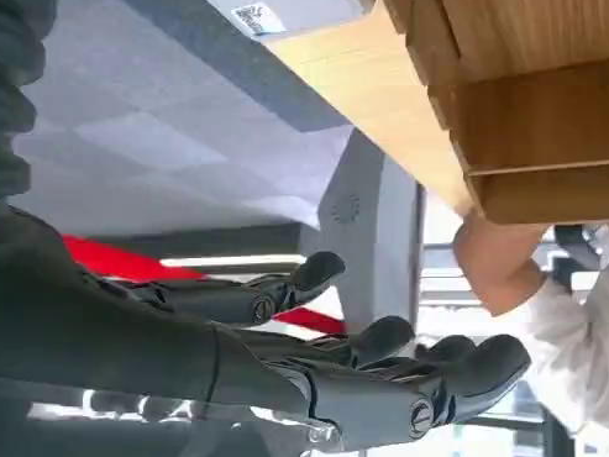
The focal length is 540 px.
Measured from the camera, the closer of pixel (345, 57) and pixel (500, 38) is pixel (500, 38).
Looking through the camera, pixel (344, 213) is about 1701 millimetres away.
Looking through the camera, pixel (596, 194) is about 241 millimetres away.
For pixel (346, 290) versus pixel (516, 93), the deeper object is pixel (346, 290).
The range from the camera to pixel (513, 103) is 254 millimetres.
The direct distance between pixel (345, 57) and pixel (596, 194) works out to 217 millimetres.
